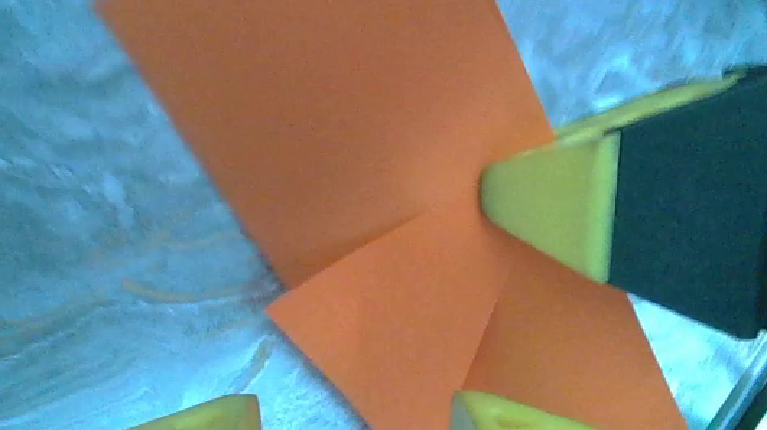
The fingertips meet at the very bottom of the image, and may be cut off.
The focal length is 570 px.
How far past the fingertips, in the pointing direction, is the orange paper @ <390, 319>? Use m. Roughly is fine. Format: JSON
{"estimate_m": 0.08}
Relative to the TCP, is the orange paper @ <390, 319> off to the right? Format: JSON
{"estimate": true}
